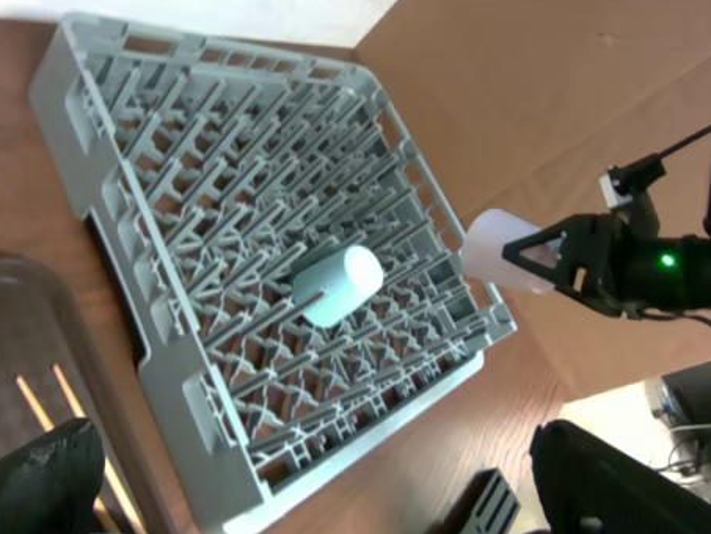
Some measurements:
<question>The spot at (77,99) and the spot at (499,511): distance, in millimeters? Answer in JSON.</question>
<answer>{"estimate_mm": 671}</answer>
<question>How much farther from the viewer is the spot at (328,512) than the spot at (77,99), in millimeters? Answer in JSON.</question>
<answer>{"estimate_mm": 69}</answer>
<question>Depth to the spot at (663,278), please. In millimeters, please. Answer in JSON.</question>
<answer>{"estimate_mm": 410}</answer>
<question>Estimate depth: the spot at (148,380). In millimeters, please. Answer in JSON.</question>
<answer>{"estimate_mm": 433}</answer>
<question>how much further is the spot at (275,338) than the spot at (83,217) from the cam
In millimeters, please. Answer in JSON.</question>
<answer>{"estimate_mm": 91}</answer>
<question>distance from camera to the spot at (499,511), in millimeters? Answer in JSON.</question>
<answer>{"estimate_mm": 660}</answer>
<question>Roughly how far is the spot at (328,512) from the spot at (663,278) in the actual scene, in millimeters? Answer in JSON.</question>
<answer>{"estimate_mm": 372}</answer>
